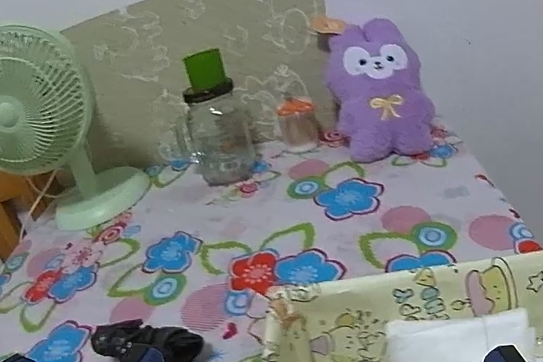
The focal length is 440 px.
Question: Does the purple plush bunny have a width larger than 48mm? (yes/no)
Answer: Yes

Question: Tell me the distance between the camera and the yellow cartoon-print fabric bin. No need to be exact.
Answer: About 266mm

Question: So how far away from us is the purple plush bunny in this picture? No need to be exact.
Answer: About 569mm

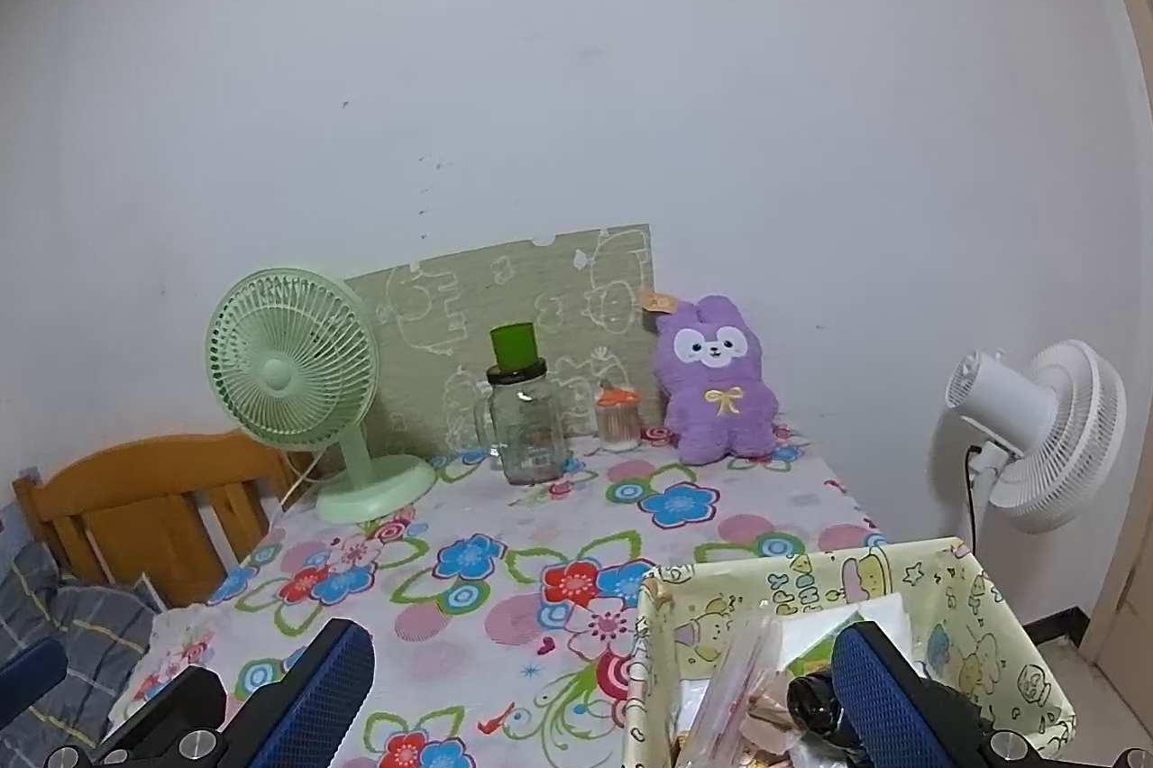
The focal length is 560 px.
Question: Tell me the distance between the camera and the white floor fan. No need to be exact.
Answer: About 564mm

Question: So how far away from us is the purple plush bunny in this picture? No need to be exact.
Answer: About 648mm

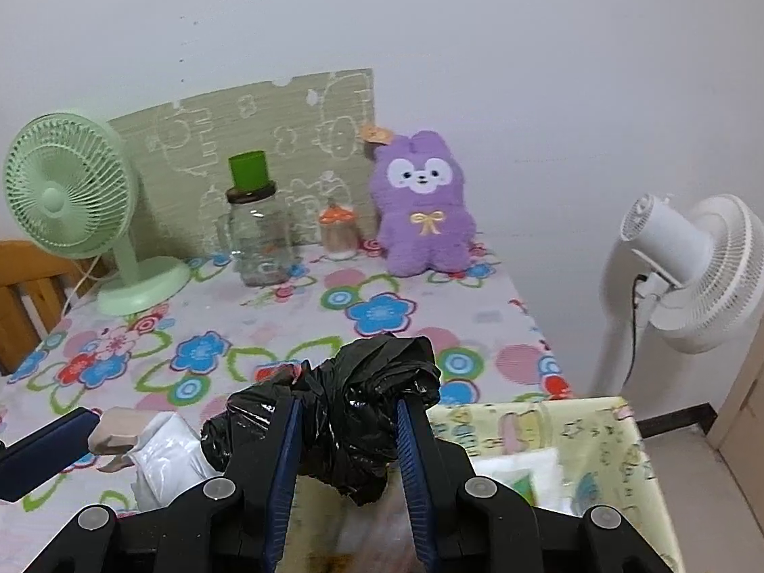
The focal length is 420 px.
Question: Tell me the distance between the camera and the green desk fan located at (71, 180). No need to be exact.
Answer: About 424mm

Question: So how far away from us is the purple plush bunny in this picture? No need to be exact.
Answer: About 552mm

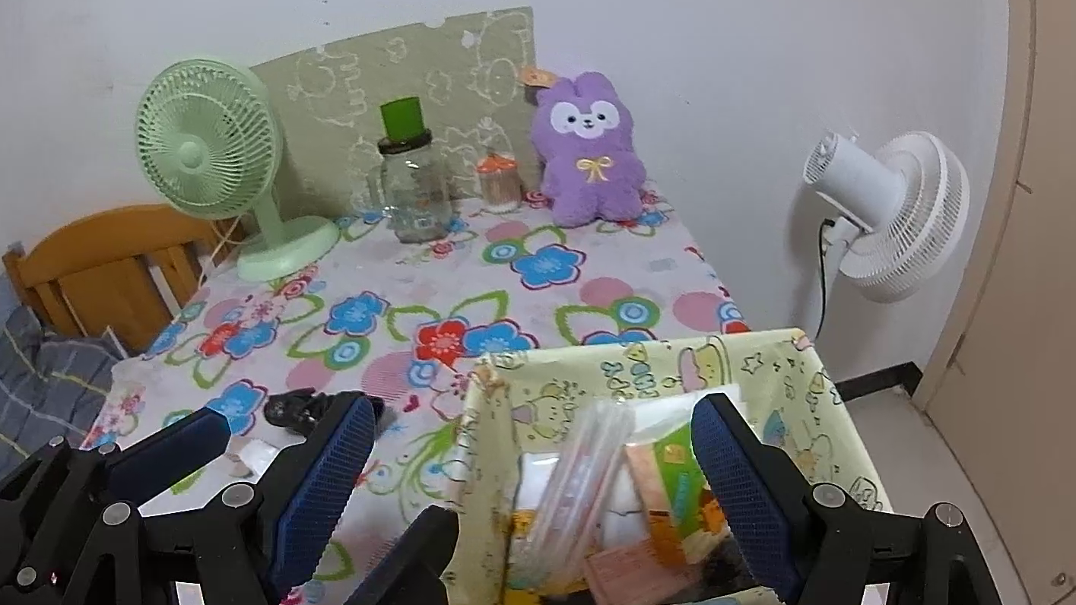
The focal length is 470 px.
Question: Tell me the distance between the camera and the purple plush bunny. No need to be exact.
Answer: About 583mm

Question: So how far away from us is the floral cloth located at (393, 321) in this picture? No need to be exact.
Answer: About 469mm

